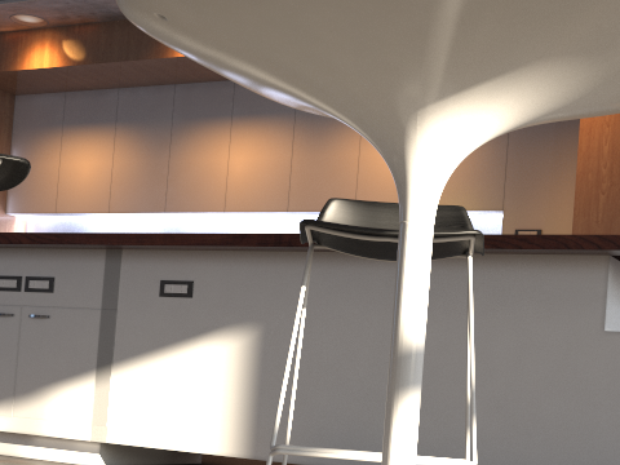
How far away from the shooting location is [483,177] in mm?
6911

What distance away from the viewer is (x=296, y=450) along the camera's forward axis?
222 cm

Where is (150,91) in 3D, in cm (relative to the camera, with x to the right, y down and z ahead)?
(-112, -98, 818)

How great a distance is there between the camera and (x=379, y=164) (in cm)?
725

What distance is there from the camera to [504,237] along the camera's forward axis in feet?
12.7

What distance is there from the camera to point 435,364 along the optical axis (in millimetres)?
4034

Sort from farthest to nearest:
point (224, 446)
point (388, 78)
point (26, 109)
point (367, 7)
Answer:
1. point (26, 109)
2. point (224, 446)
3. point (388, 78)
4. point (367, 7)

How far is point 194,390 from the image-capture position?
4489mm

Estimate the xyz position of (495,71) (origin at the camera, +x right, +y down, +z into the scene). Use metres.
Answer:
(0.25, -0.21, 1.57)

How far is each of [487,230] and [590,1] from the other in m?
5.72

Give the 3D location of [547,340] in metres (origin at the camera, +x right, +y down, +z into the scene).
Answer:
(0.80, 0.37, 3.86)

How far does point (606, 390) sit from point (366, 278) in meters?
0.97

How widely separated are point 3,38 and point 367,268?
4824 mm

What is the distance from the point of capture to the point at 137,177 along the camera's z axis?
26.6ft

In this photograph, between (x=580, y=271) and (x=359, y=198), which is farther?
(x=359, y=198)

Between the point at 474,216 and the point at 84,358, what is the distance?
3.15 metres

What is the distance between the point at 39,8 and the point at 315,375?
426 centimetres

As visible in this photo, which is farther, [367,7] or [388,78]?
[388,78]

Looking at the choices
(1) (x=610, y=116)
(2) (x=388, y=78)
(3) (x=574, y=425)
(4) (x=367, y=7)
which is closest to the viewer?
(4) (x=367, y=7)

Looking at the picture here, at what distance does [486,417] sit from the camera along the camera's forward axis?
12.8 ft

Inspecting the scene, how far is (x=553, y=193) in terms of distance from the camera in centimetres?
670

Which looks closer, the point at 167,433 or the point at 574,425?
the point at 574,425

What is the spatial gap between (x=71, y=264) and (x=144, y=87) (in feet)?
11.6
